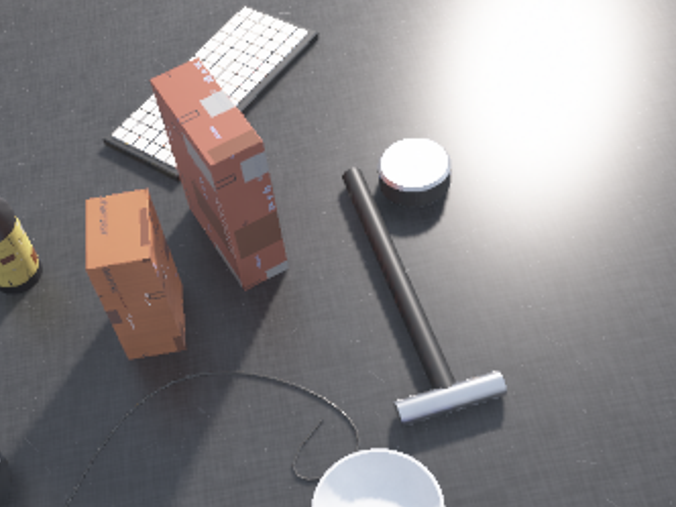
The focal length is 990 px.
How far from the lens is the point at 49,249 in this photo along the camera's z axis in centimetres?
120.0

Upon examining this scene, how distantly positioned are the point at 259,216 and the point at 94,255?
0.610ft

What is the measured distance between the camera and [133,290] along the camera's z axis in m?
0.994

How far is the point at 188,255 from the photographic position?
1.174 m

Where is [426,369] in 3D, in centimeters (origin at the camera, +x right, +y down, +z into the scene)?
(9.1, 12.0, 102.9)

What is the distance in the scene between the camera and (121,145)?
127.9 cm

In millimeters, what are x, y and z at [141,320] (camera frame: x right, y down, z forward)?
(-207, 71, 1036)

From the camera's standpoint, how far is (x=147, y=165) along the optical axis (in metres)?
1.267

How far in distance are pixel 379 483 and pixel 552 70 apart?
0.613 m

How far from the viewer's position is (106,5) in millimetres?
1482

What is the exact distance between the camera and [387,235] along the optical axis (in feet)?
3.734

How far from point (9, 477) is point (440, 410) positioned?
17.81 inches

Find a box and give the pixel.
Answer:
[135,273]

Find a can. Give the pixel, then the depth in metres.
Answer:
[414,172], 1.176 metres

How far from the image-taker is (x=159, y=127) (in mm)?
1288

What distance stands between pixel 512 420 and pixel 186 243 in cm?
43.9
